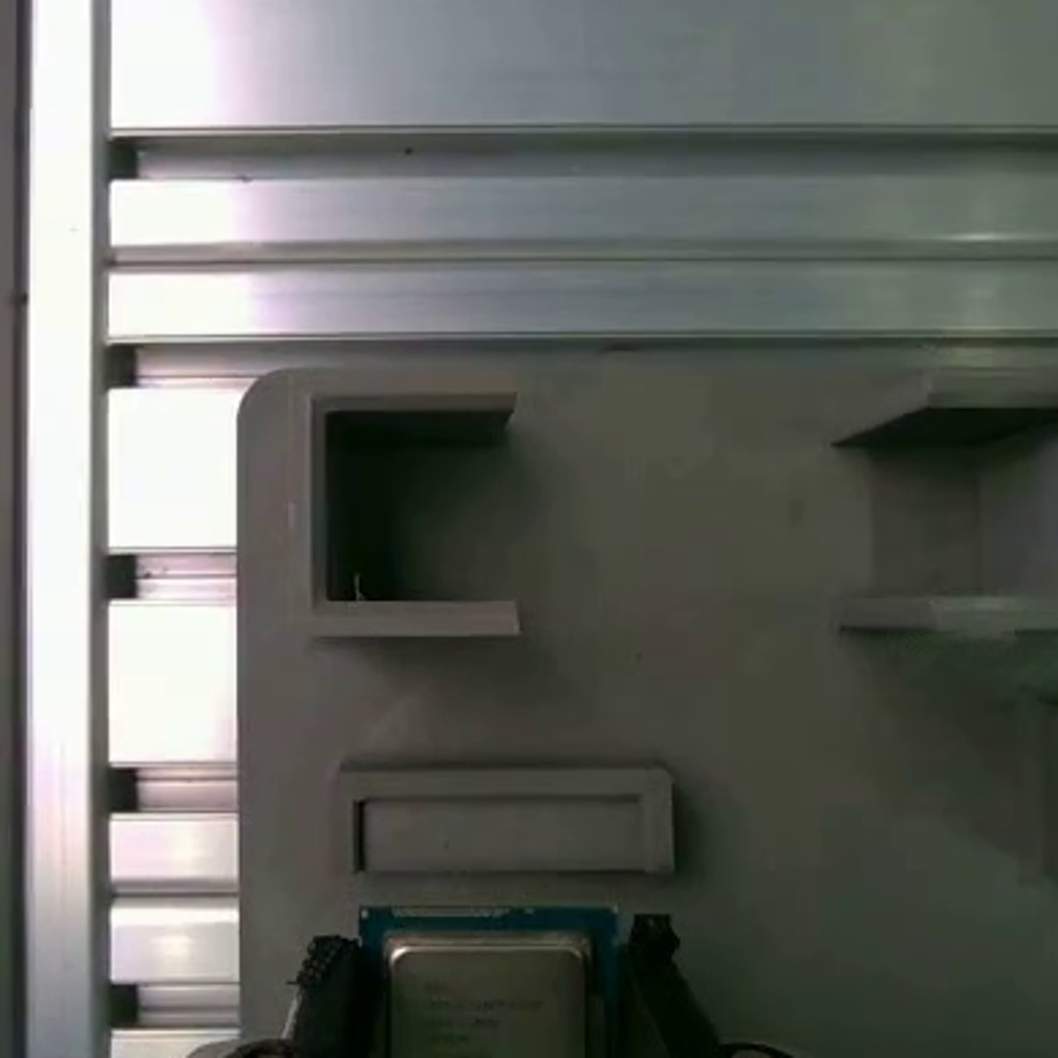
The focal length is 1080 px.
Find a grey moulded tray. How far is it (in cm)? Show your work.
Location: (1010, 477)
Endpoints: (993, 372), (997, 628)
Size in the image = √((997 − 993)² + (628 − 372)²) = 256 px
True size ≈ 3.9 cm
Depth = focal length × true size / size in the image = 1080 × 3.9 / 256 = 16.5 cm
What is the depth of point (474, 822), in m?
0.185
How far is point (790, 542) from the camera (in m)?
0.196
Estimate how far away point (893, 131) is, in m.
0.205
